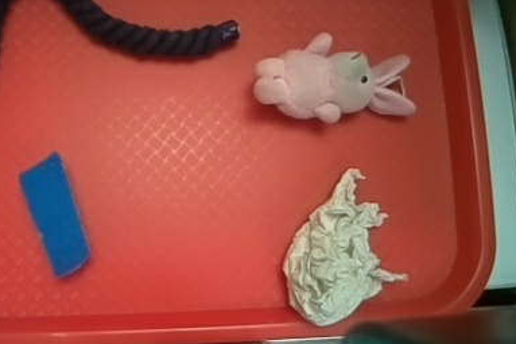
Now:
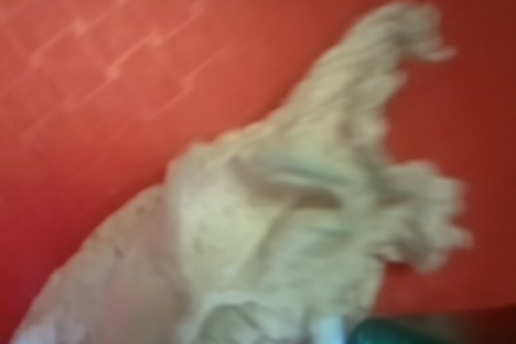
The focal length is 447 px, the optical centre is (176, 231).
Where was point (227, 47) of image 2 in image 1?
[316, 182]
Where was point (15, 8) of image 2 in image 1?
[267, 183]
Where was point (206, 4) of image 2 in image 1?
[309, 173]
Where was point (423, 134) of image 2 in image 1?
[371, 192]
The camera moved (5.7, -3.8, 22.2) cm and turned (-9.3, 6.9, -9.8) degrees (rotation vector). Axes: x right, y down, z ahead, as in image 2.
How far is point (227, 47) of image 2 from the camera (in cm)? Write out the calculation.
In image 1: (316, 182)
Lens distortion: small
Without the rotation = (316, 182) rotated by (9.3, -6.9, 9.8) degrees = (274, 130)
Disparity in y = 130 - 47 = 83 px
Pixels from centre = 130 - 231 = -101 px
Depth = (focal length * move down - pixels from centre * move ahead) / disparity = (447 * (-3.8) - (-101) * 22.2) / 83 = (-1698.6 - (-2242.2)) / 83 = 543.6 / 83 = 6.5 cm
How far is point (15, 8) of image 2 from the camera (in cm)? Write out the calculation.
In image 1: (267, 183)
Lens distortion: too large to triangulate
Estimated depth ≈ 6.5 cm
